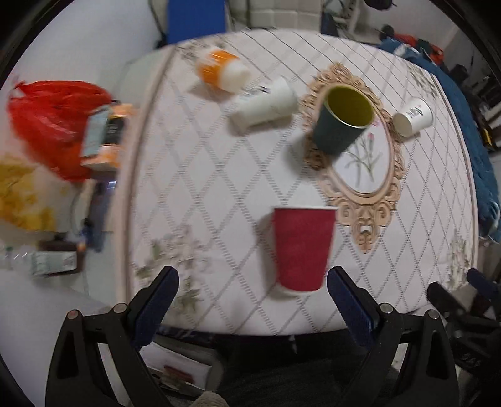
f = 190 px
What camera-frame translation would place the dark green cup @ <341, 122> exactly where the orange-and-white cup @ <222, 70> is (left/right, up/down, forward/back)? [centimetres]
Left 15.6 cm, then up 13.7 cm, then forward 7.0 cm.

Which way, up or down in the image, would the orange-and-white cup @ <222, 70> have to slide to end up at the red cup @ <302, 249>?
Down.

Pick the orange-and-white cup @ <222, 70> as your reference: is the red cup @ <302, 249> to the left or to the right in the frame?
Right.

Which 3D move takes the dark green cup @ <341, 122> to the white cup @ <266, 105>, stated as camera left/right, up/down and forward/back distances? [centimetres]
Left 8.4 cm, then up 5.5 cm, then forward 6.5 cm.

